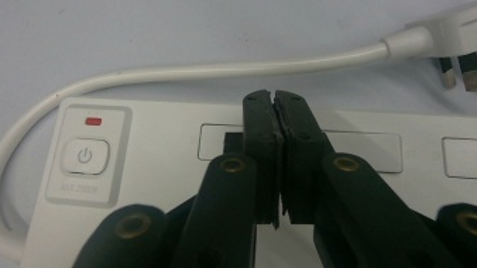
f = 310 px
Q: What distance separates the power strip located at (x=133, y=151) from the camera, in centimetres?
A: Approximately 11.9 cm
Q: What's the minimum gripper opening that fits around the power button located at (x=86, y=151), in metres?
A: Approximately 0.012 m
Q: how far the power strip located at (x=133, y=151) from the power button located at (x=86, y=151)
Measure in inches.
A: Approximately 0.7 in
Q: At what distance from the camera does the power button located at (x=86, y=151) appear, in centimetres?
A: Approximately 11.9 cm
